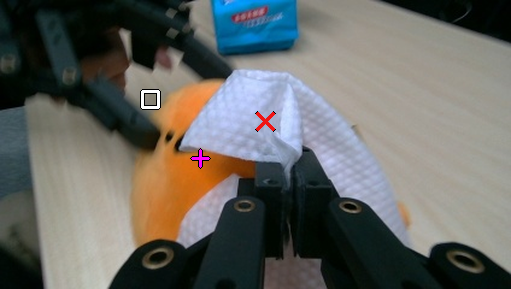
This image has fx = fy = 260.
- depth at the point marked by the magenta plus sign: 102 mm
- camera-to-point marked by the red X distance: 93 mm
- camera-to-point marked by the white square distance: 301 mm
